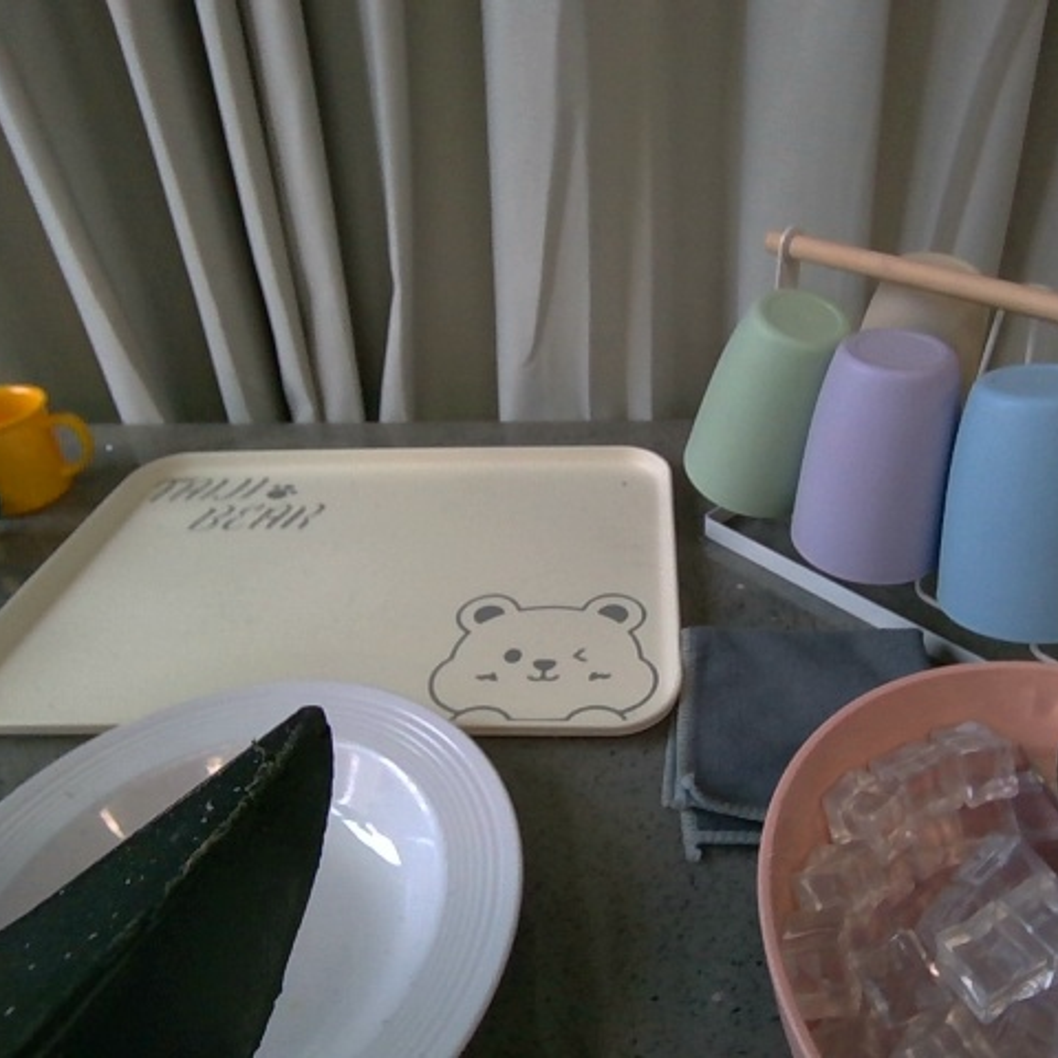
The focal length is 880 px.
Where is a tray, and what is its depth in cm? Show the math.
Position in the image: (494, 585)
Edges: (18, 590), (675, 590)
Apparent size = 675 - 18 = 657 px
Actual size ≈ 38.2 cm
Distance = focal length × actual size / apparent size = 880 × 38.2 / 657 = 51.2 cm
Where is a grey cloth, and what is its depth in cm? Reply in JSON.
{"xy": [759, 684], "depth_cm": 42.5}
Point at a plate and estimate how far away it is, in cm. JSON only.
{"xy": [395, 970], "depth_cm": 31.2}
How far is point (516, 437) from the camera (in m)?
0.68
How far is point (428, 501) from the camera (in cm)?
59.5
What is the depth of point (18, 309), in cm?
68.4
